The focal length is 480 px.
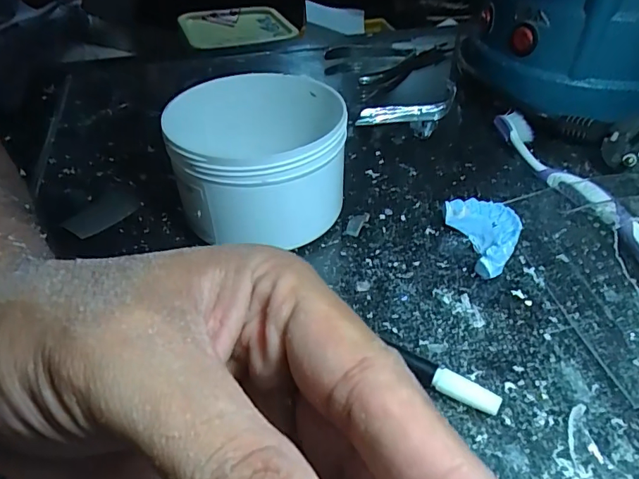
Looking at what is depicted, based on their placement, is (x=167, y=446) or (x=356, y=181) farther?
(x=356, y=181)

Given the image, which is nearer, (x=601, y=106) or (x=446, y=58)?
(x=601, y=106)

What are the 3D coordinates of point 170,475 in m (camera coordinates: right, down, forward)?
(-0.027, 0.042, 0.087)

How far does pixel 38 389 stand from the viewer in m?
0.096

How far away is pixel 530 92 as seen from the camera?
351 mm

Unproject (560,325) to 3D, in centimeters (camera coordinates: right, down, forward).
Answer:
(10.9, 3.9, 21.8)

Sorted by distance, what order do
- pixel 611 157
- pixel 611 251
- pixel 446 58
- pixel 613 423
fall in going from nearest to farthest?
pixel 613 423 < pixel 611 251 < pixel 611 157 < pixel 446 58

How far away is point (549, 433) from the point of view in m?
0.180

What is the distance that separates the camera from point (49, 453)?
11.3cm

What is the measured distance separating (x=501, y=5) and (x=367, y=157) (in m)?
0.164

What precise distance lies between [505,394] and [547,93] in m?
0.243

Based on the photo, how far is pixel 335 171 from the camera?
0.242 meters

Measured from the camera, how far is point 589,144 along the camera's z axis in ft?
1.043

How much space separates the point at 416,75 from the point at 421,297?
28.1 cm

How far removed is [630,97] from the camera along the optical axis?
32.7cm

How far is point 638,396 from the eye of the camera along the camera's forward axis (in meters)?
0.190

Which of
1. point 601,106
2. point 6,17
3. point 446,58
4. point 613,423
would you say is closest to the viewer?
point 613,423

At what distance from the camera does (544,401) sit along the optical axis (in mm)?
190

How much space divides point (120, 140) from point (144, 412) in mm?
296

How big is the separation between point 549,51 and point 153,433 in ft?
1.150

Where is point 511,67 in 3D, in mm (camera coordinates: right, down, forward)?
(139, -125, 351)

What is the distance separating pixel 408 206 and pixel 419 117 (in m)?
0.094

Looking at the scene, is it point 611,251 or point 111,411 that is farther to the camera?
point 611,251
